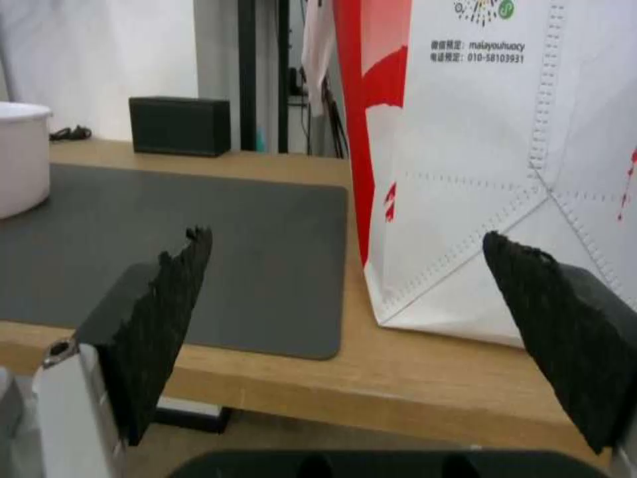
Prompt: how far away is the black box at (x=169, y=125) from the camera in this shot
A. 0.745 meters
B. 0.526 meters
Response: A

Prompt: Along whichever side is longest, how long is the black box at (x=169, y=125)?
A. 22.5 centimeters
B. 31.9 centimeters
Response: A

